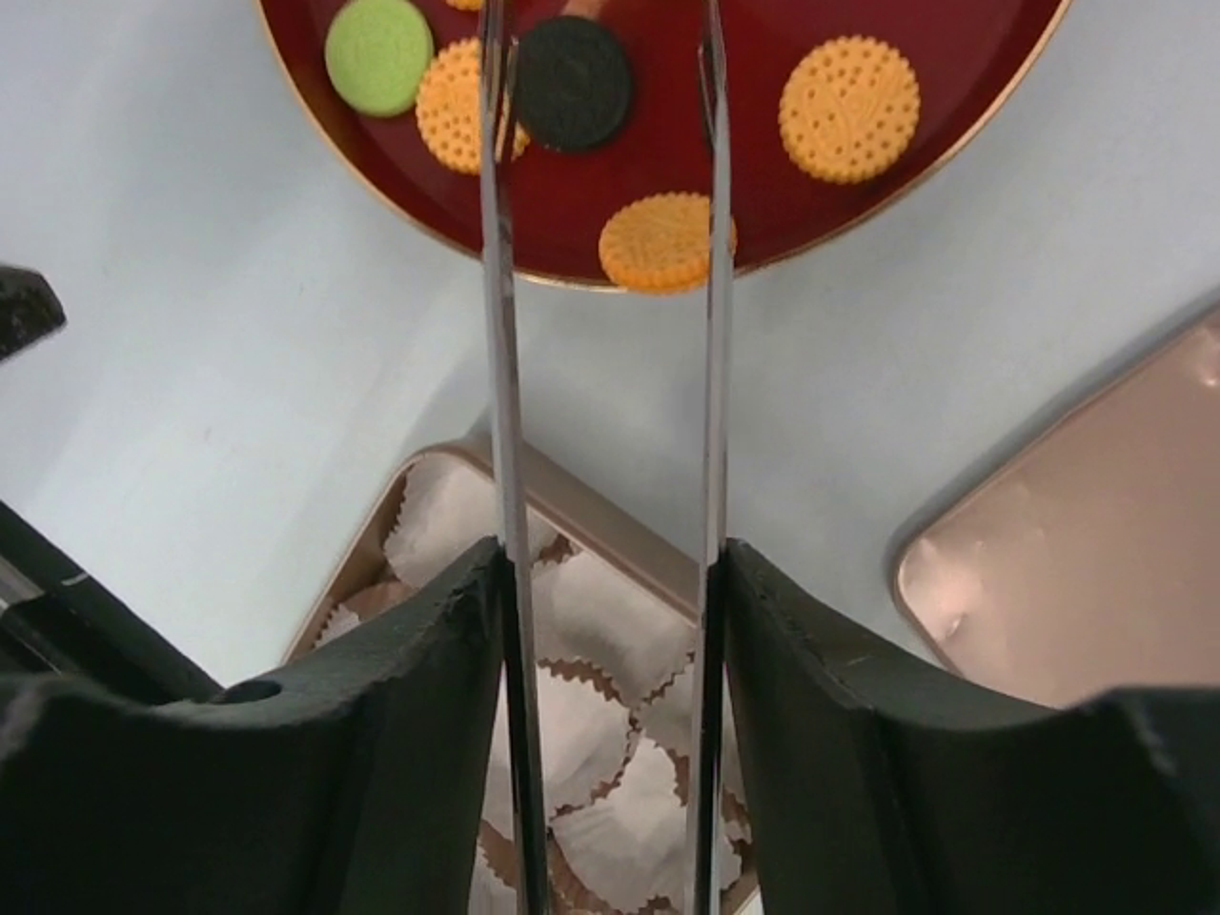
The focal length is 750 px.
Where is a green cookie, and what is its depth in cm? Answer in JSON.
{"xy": [378, 39], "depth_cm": 28.9}
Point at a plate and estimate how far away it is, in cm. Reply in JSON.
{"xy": [973, 48], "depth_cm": 25.9}
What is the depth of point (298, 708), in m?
0.065
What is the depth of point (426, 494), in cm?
28.8
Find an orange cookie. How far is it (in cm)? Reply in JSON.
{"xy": [849, 103], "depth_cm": 26.1}
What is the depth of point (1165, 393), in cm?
26.3
